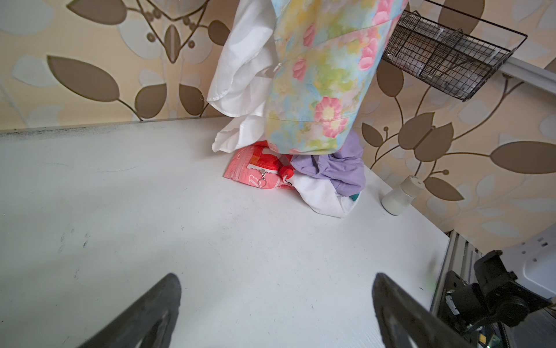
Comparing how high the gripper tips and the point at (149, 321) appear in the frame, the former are higher.
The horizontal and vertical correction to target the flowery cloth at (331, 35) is 8.5 centimeters to the right and 13.0 centimeters up.
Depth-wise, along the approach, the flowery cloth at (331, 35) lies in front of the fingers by 28.7 centimeters.
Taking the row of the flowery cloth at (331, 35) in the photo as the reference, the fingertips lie below it.
